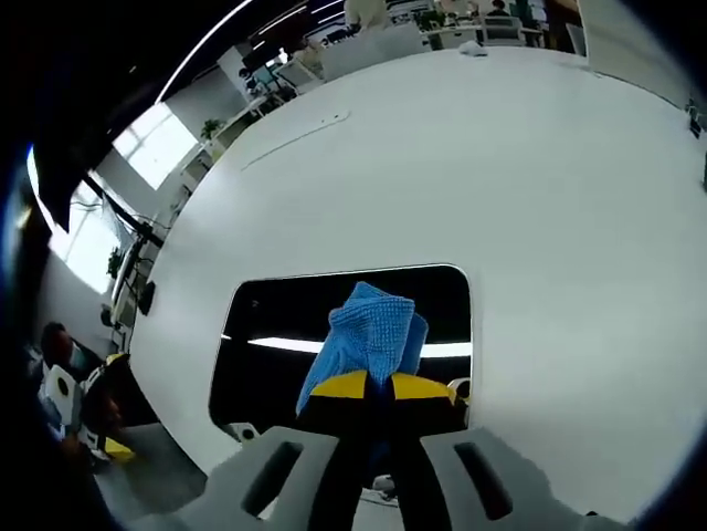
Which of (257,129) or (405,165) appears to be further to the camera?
(257,129)

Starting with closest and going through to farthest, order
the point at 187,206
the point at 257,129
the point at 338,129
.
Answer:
the point at 338,129
the point at 187,206
the point at 257,129

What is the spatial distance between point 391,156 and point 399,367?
0.232 meters

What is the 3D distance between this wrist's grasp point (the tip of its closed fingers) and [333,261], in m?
0.102

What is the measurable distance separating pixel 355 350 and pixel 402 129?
29.2 cm

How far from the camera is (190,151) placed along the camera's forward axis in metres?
3.414

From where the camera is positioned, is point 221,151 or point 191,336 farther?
point 221,151

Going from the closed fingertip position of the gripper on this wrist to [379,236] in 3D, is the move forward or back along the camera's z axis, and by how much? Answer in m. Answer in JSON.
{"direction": "forward", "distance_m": 0.066}

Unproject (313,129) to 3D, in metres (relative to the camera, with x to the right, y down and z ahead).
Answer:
(-0.113, -0.293, 0.421)

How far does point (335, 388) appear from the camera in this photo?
0.086 metres

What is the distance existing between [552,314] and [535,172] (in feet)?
0.452

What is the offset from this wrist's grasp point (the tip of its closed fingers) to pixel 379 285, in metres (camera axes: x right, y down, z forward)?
(-0.002, -0.043, 0.035)

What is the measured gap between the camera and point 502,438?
0.086 meters

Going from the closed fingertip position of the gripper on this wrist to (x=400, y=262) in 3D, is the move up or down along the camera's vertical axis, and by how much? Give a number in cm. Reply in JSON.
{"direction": "up", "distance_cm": 5.9}

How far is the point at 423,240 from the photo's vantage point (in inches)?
6.83

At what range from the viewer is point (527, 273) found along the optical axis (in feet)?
0.418

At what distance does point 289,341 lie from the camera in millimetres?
169

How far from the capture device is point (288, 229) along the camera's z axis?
253 millimetres

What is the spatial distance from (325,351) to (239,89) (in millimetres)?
5569

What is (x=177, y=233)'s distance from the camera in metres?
0.531

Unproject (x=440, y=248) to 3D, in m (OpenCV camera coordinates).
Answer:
(0.054, -0.014, 0.164)

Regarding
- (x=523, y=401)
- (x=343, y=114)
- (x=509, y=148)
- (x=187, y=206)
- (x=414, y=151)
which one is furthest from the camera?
(x=187, y=206)

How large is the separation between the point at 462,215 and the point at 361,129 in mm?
252

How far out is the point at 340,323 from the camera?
120 millimetres

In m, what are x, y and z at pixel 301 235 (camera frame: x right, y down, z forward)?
(-0.070, -0.035, 0.238)

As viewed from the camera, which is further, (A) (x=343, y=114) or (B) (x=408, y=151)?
(A) (x=343, y=114)

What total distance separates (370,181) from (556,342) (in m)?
0.224
